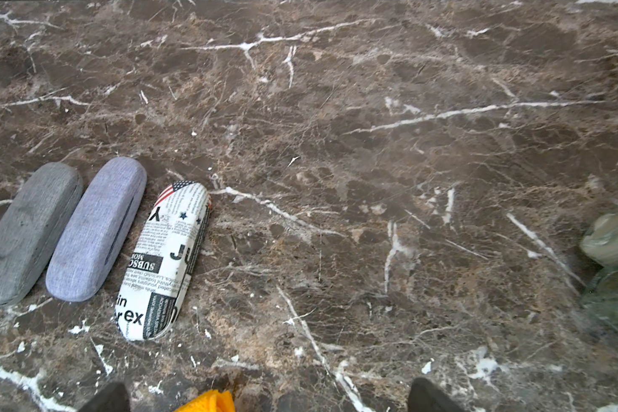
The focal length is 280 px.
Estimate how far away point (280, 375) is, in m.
0.27
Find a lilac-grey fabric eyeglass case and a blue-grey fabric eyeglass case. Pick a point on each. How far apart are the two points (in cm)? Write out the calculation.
Lilac-grey fabric eyeglass case: at (98, 226), depth ≈ 29.8 cm
Blue-grey fabric eyeglass case: at (22, 242), depth ≈ 30.9 cm
Offset in the image plane ≈ 9.1 cm
Depth offset = 30.9 − 29.8 = 1.1 cm
Straight-line distance = √(offset in the image plane² + depth offset²) = √(9.1² + 1.1²) = 9.2 cm
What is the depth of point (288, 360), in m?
0.27
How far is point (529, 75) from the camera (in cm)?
33.3
